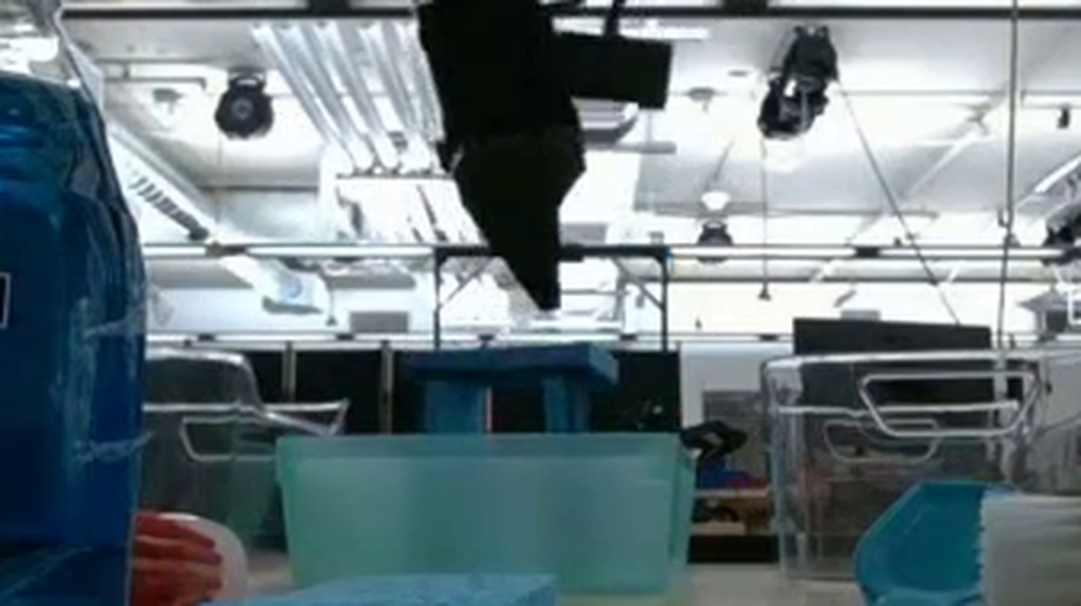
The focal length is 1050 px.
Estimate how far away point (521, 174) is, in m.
0.42
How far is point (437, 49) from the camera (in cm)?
47.4
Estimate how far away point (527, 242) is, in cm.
50.7
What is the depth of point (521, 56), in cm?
47.3
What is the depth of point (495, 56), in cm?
46.8
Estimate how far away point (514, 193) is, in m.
0.43
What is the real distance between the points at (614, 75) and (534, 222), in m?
0.08
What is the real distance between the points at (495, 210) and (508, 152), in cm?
7.4
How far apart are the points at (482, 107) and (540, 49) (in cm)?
3.6
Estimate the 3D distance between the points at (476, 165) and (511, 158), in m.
0.01
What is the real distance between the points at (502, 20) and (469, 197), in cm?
9.6
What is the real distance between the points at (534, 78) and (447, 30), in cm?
4.4
